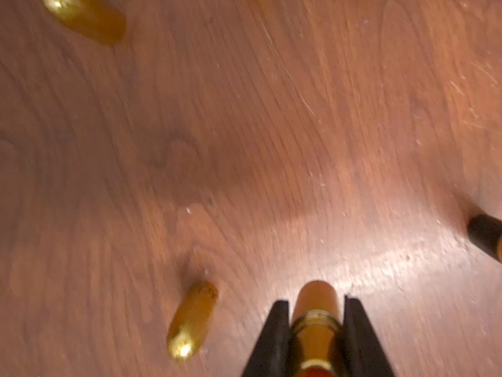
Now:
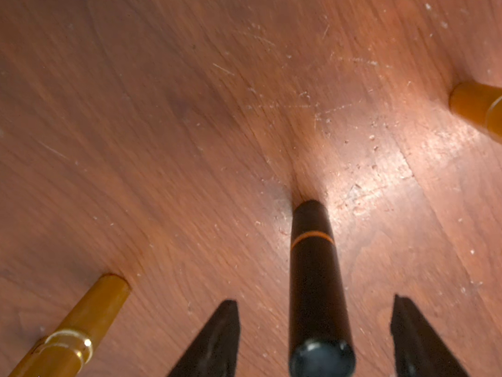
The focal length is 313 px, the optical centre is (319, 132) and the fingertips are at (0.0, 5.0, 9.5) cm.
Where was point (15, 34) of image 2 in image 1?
[324, 12]
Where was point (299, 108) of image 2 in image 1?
[499, 135]
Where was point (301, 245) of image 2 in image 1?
out of view
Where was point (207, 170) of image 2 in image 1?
[416, 162]
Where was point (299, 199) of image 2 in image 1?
[477, 211]
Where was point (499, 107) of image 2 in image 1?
out of view
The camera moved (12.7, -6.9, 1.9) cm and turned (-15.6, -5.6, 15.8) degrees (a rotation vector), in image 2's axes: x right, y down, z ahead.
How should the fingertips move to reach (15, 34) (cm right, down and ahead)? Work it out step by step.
In image 1: (324, 12)
Lens distortion: small
With the camera's turn undone = (324, 12) rotated by (15.6, 5.6, -15.8) degrees = (306, -100)
Shift in x = 306 - 15 = 291 px
Pixels from centre = 306 - 319 = -13 px
Depth = (focal length * move right - pixels from centre * move ahead) / shift = (313 * 12.7 - (-13) * 1.9) / 291 = (3975.1 - (-24.7)) / 291 = 3999.8 / 291 = 13.7 cm
Right of the camera: about -13.3 cm
Down from the camera: about -4.0 cm
From the fingertips = (right, down, depth) - fingertips = (-13.3, -4.0, 13.7) - (0.0, 5.0, 9.5) = (-13.3, -9.0, 4.2) cm
Between the fingers? no
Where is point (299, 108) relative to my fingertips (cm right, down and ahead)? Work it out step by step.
In image 1: (499, 135)
Lens distortion: small
With the camera's turn undone = (499, 135) rotated by (15.6, 5.6, -15.8) degrees = (535, -15)
Shift in x = 535 - 299 = 236 px
Pixels from centre = 535 - 319 = 216 px
Depth = (focal length * move right - pixels from centre * move ahead) / shift = (313 * 12.7 - 216 * 1.9) / 236 = (3975.1 - 410.4) / 236 = 3564.7 / 236 = 15.1 cm
Right of the camera = (x - centre x) * depth / focal length = (299 - 319) * 15.1 / 313 = -1.0 cm
Down from the camera = (y - centre y) * depth / focal length = (108 - 132) * 15.1 / 313 = -1.2 cm
From the fingertips = (right, down, depth) - fingertips = (-1.0, -1.2, 15.1) - (0.0, 5.0, 9.5) = (-1.0, -6.2, 5.6) cm
Between the fingers? no
